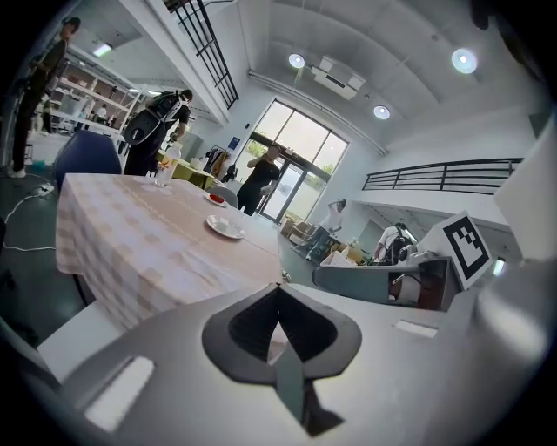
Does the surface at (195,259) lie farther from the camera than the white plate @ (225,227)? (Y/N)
N
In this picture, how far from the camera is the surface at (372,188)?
about 4.00 meters
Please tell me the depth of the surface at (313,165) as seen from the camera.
about 4.45 meters
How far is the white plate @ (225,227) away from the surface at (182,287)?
about 0.31 meters
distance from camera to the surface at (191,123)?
about 3.74 meters
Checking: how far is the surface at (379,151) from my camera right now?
about 3.99 meters
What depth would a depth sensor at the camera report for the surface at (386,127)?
about 3.50 meters
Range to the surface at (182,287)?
about 0.16 meters
